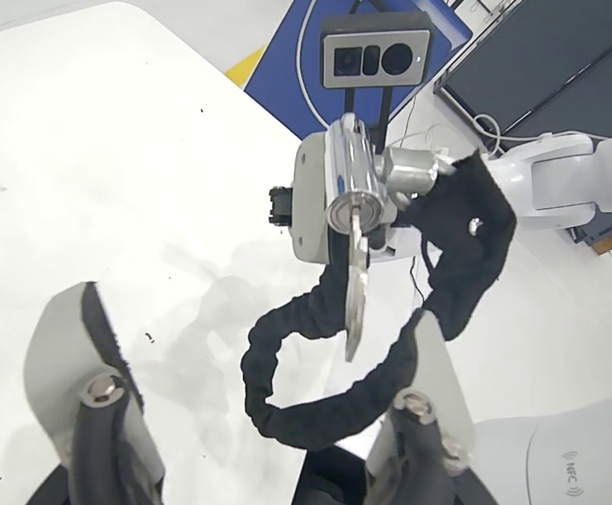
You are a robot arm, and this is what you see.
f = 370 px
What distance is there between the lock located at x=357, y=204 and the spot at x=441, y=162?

4.1 centimetres

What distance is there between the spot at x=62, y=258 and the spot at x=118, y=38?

42.4 centimetres

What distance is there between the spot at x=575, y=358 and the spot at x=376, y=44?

326.1 centimetres

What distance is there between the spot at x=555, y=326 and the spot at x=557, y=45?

249.0 centimetres

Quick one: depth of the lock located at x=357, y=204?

12.4 centimetres

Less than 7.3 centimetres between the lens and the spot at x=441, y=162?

no

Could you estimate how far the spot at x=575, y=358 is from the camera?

270.6 centimetres

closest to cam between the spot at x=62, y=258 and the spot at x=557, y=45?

the spot at x=62, y=258

